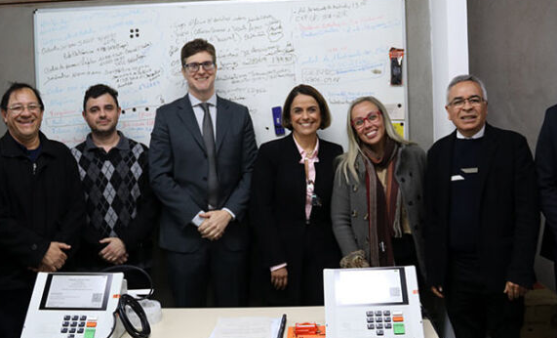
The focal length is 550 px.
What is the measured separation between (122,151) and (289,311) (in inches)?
55.8

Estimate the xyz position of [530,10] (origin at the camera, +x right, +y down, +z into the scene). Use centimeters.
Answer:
(159, -100, 340)

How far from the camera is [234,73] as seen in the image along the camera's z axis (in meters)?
3.42

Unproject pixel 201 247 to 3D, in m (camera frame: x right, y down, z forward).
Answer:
(-0.43, 0.44, 3.06)

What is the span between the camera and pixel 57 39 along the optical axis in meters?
3.45

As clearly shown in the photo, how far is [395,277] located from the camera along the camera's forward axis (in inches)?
77.3

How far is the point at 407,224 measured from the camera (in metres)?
2.80

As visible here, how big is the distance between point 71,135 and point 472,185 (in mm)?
2422

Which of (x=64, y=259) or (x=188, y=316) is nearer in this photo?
(x=188, y=316)

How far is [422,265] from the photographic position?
2.77 metres

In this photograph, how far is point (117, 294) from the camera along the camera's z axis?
199 centimetres

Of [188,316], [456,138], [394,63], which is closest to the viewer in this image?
[188,316]

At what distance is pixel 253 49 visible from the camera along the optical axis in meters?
3.40

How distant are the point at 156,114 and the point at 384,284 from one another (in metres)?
1.79

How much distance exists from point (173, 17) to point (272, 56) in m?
0.67

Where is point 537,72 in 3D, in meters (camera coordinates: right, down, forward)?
(1.63, -0.61, 3.42)

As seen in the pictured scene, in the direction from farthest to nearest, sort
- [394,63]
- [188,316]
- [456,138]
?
1. [394,63]
2. [456,138]
3. [188,316]

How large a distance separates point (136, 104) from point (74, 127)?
1.38ft

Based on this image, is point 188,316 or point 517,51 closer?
point 188,316

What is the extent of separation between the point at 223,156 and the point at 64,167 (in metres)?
0.84

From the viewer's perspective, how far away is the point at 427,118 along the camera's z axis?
3.40m

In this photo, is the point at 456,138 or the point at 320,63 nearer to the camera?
the point at 456,138

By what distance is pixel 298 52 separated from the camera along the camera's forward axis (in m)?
3.40
